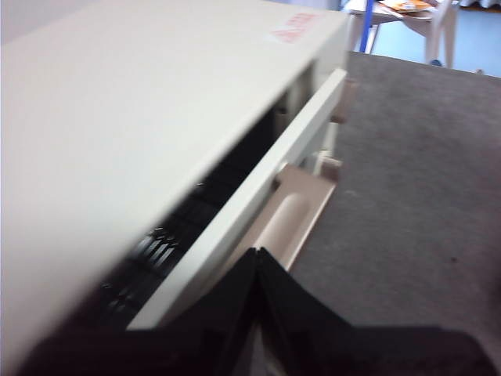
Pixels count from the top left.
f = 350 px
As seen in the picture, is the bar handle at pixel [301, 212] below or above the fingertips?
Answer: above
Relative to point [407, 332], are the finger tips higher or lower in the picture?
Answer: higher
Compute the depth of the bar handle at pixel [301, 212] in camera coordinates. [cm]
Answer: 15.0
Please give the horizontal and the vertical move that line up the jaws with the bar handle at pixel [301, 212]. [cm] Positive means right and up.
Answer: 1.8, 0.9
